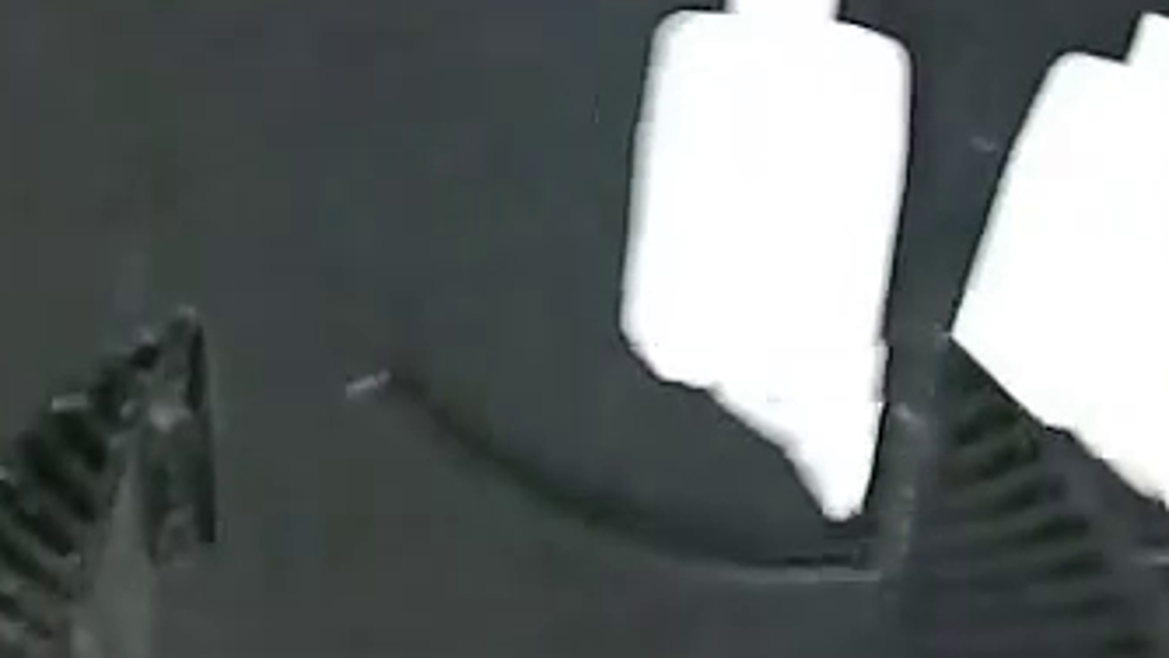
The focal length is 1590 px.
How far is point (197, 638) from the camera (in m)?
0.247
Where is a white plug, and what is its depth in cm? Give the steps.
Pixel: (775, 117)
Edge pixels: (631, 223), (889, 248)
Size in pixels = sqrt((889 - 631)^2 + (248 - 223)^2) = 259 px
Physical size: about 3.5 cm
Depth = focal length * physical size / size in pixels = 1590 * 3.5 / 259 = 21.5 cm
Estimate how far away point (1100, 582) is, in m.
0.096
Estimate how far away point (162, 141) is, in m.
0.229
